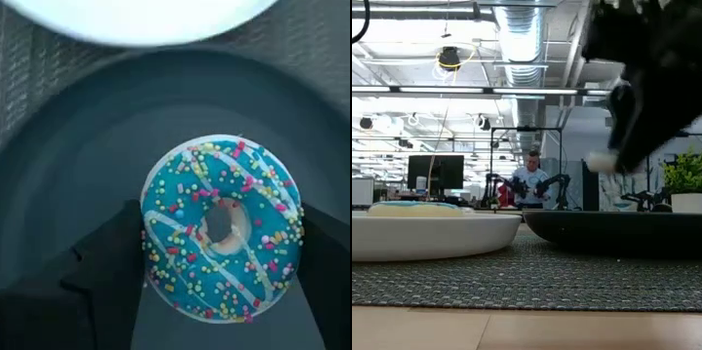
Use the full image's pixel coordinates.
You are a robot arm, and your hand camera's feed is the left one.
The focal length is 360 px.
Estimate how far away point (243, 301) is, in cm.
8.8
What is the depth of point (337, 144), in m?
0.174
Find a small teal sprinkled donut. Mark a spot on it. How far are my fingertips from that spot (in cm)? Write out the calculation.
Where the fingertips would meet: at (219, 216), depth ≈ 10.9 cm
Small teal sprinkled donut: at (223, 226), depth ≈ 9.3 cm
Forward = object depth - fingertip depth = 9.3 - 10.9 = -1.6 cm
Right of the fingertips ≈ -0.1 cm
Down from the fingertips ≈ 0.0 cm
Distance = √(forward² + right² + down²) = √((-1.6)² + (-0.1)² + 0.0²) = 1.6 cm
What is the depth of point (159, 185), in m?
0.092
